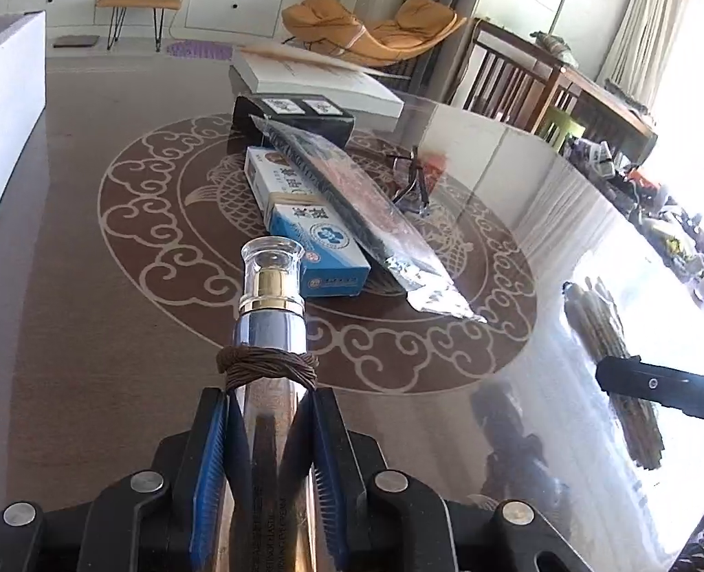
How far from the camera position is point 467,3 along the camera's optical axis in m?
2.128

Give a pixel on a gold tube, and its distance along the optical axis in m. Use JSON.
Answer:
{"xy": [267, 503], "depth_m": 0.091}

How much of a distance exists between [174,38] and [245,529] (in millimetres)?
2931

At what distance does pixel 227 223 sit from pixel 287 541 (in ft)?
0.709

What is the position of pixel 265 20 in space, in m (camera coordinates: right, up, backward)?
(-0.491, 1.797, -2.406)

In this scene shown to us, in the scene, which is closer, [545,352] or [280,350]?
[280,350]

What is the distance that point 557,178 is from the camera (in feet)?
2.185

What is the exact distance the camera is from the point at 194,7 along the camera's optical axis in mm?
2148

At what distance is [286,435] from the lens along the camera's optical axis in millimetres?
103

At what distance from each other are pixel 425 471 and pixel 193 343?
0.129 meters

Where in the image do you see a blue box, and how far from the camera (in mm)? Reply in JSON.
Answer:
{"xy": [306, 223], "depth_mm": 248}

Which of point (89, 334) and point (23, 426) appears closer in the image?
point (23, 426)

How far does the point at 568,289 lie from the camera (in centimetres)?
24.2

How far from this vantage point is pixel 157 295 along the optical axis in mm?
203

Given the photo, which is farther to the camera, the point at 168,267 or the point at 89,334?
the point at 168,267

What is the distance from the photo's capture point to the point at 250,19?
2367 mm

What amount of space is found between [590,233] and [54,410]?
63.0cm

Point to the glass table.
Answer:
(52,256)

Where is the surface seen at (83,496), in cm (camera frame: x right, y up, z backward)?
(-9.7, -8.1, -12.1)

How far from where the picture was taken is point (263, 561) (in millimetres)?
82
